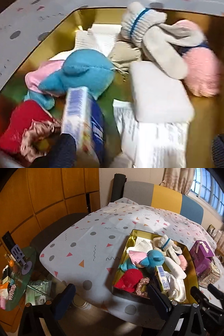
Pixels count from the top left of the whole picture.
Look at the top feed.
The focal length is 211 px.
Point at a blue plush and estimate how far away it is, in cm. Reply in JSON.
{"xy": [80, 75], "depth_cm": 21.9}
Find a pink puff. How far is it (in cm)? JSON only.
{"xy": [203, 71], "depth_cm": 23.8}
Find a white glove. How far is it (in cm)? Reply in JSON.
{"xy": [158, 40], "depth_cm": 26.7}
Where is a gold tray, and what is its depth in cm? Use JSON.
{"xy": [213, 112], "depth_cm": 24.1}
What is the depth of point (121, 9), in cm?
34.0
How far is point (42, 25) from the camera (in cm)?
43.7
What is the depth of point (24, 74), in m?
0.264
